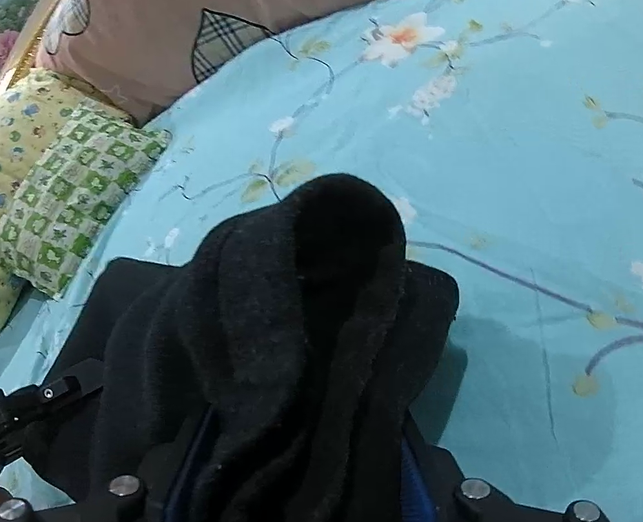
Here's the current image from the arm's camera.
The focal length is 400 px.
the depth at the point at (199, 202)? (Unit: m)
Answer:
Around 0.421 m
How far off is the point at (583, 482) from whoever took this picture? (Unit: m)
Answer:
Around 0.087 m
Would the point at (104, 241) be more than 0.7 m from the camera in this shot? Answer yes or no.
Answer:
No
Need depth of the point at (609, 224) from the camera. (Unit: m)
Answer:
Around 0.139 m
What is the distance between the camera and the point at (272, 458)? (Unit: m)
Answer:
Around 0.090 m
what is distance of the point at (499, 465) to the camera
(Unit: m)
Answer:
Around 0.108 m
Looking at this photo, what's the depth of the point at (536, 16)? (Unit: m)
Answer:
Around 0.285 m
What is the direct line distance between the point at (583, 482) and the point at (199, 202)? (Unit: m)
Answer:
Around 0.417 m
